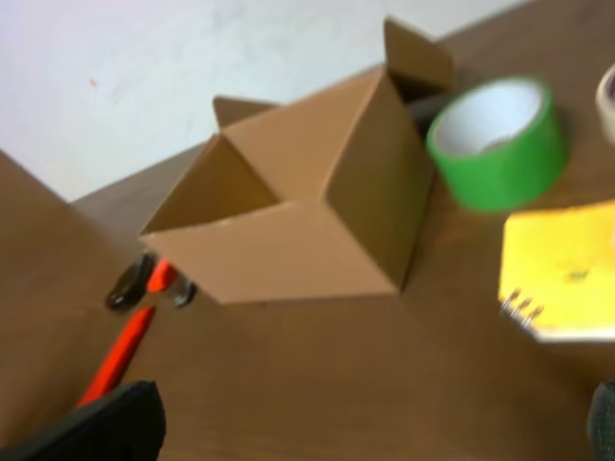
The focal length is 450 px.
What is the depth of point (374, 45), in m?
0.59
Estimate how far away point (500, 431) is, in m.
0.22
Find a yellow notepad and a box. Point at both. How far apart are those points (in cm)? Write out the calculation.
Yellow notepad: at (582, 264), depth ≈ 24.0 cm
Box: at (286, 220), depth ≈ 27.4 cm
Offset in the image plane ≈ 16.6 cm
Depth offset = 27.4 - 24.0 = 3.4 cm
Straight-line distance = √(offset in the image plane² + depth offset²) = √(16.6² + 3.4²) = 16.9 cm
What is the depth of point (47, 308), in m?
0.61
